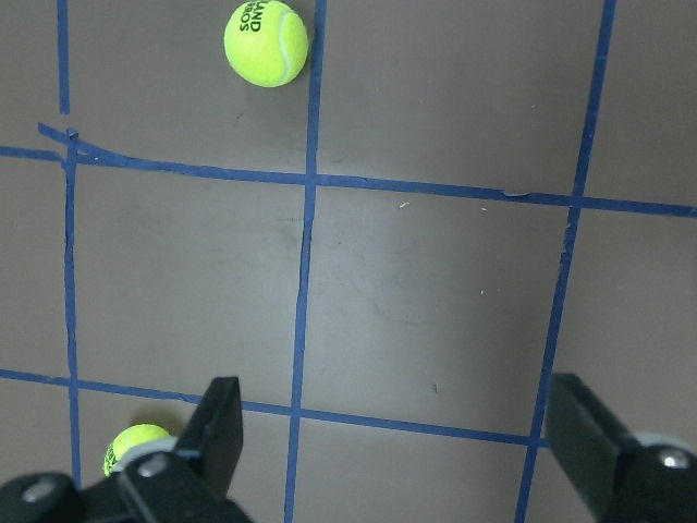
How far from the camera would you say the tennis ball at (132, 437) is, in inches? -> Roughly 19 inches.
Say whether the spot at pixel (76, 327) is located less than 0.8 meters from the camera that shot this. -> Yes.
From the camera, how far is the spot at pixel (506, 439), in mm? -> Roughly 501 millimeters.
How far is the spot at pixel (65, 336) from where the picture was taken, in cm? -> Roughly 52 centimeters.
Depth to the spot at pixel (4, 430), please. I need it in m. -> Roughly 0.55 meters.
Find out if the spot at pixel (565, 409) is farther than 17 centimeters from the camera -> No.
